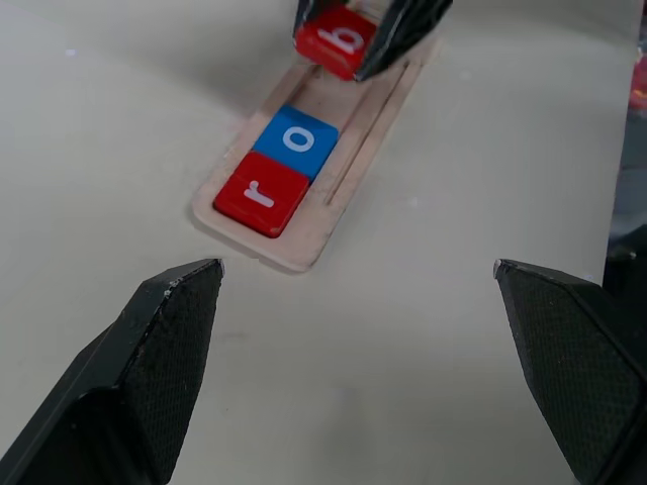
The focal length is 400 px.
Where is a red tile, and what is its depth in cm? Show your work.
Pixel: (264, 191)
Edge pixels: (230, 177), (294, 210)
Size in the image = sqrt((294 - 230)**2 + (210 - 177)**2) = 72 px
Physical size ~ 3.2 cm
Distance from the camera = focal length * physical size / size in the image = 400 * 3.2 / 72 = 17.8 cm
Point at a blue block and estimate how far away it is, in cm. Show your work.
Pixel: (295, 138)
Edge pixels: (268, 124), (327, 157)
Size in the image = sqrt((327 - 268)**2 + (157 - 124)**2) = 68 px
Physical size ~ 3.3 cm
Distance from the camera = focal length * physical size / size in the image = 400 * 3.3 / 68 = 19.4 cm
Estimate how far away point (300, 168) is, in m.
0.185
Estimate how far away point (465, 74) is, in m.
0.227
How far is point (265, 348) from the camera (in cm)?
15.3
